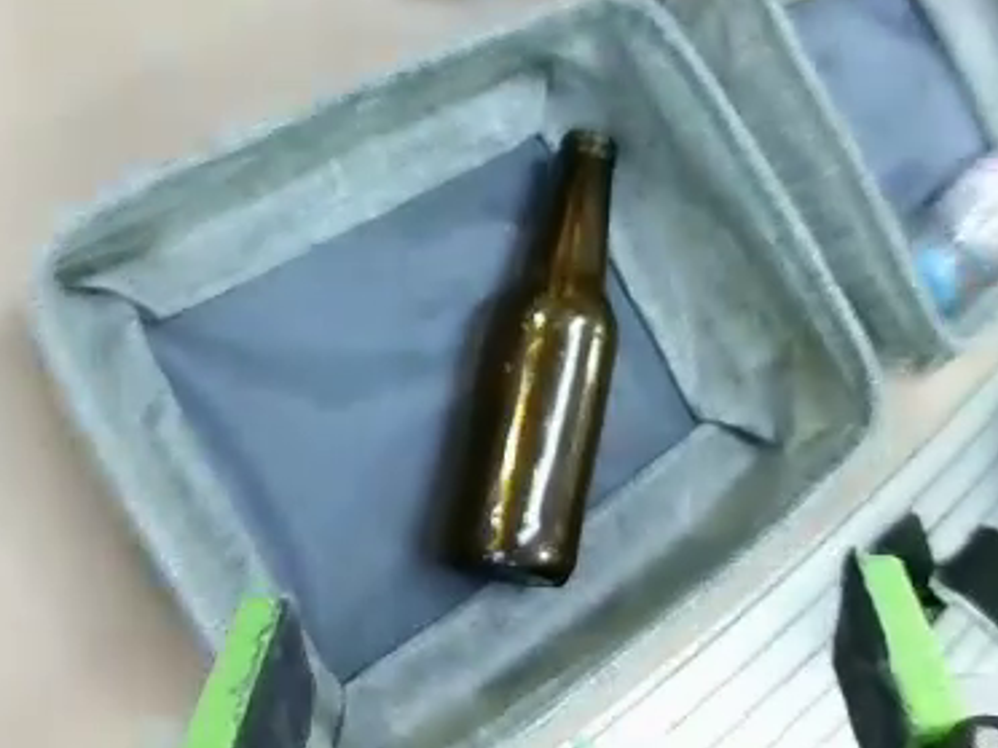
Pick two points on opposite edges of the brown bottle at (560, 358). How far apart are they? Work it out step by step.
Real size ≈ 4.8 cm
Edges: (490, 345), (609, 368)
Size in the image = √((609 - 490)² + (368 - 345)²) = 121 px
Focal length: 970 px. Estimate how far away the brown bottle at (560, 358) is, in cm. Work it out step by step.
Depth = focal length · real size / size in the image = 970 · 4.8 / 121 = 38.5 cm
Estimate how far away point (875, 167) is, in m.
0.52
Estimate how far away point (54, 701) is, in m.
0.34
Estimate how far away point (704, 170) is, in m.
0.41
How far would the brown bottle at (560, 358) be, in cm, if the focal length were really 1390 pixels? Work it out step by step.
Depth = focal length · real size / size in the image = 1390 · 4.8 / 121 = 55.1 cm
